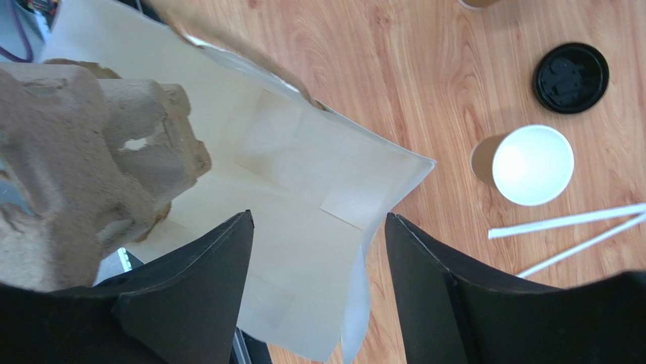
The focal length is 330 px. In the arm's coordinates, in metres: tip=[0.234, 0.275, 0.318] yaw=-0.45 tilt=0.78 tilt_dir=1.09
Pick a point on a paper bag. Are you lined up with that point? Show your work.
Paper bag: at (319, 176)
Where the gripper would land, going straight down: (313, 171)
Offset right in the image ≈ 0.008 m
Offset up in the image ≈ -0.006 m
Image right, in the arm's axes = (cos(yaw), sin(yaw)) = (cos(-0.45), sin(-0.45)) = (0.900, -0.435)
Image up, in the arm's axes = (-sin(yaw), cos(yaw)) = (0.435, 0.900)
Move = offset right × image right + offset up × image up = 0.008 × (0.900, -0.435) + (-0.006) × (0.435, 0.900) = (0.005, -0.009) m
Target = tip + move = (0.234, 0.275) + (0.005, -0.009) = (0.239, 0.266) m
Distance to move = √(0.005² + (-0.009)²) = 0.010 m
Lined up (within 0.02 m)? 0.010 < 0.02, so yes
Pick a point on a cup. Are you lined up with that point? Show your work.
Cup: at (523, 158)
Where the gripper would land, going straight down: (313, 171)
Offset right in the image ≈ 0.231 m
Offset up in the image ≈ 0.018 m
Image right, in the arm's axes = (cos(yaw), sin(yaw)) = (cos(-0.45), sin(-0.45)) = (0.900, -0.435)
Image up, in the arm's axes = (-sin(yaw), cos(yaw)) = (0.435, 0.900)
Move = offset right × image right + offset up × image up = 0.231 × (0.900, -0.435) + 0.018 × (0.435, 0.900) = (0.216, -0.084) m
Target = tip + move = (0.234, 0.275) + (0.216, -0.084) = (0.450, 0.191) m
Distance to move = √(0.216² + (-0.084)²) = 0.232 m
Lined up (within 0.02 m)? 0.232 ≥ 0.02, so no
